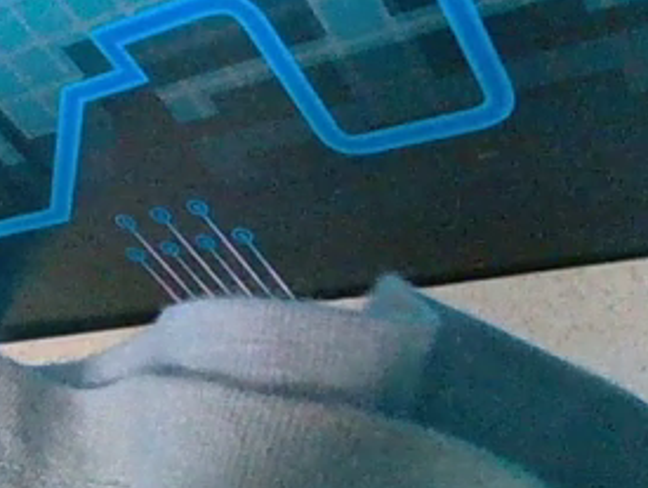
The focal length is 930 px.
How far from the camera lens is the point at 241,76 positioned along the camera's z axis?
1.928 ft

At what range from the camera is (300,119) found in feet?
1.995

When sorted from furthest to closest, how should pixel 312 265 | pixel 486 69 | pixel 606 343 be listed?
pixel 312 265 → pixel 606 343 → pixel 486 69

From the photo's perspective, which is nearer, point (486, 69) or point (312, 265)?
point (486, 69)

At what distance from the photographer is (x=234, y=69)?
58.5cm

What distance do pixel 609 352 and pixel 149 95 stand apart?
34.5 centimetres

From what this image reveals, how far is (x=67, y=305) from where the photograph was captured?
2.837 ft

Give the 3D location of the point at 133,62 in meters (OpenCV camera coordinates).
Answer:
(-0.125, -0.119, 0.596)

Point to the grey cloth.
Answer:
(286, 432)

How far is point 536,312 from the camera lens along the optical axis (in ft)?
2.150

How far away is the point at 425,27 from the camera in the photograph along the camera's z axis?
53.1 centimetres

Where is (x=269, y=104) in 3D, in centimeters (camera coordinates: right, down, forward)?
(-3.6, -9.1, 60.4)

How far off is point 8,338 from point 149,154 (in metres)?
0.381

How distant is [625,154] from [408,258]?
0.183 m

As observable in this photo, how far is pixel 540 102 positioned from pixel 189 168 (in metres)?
0.253

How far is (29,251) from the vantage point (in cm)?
80.2

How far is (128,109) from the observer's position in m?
0.632

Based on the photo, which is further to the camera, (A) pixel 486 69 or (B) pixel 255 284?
(B) pixel 255 284
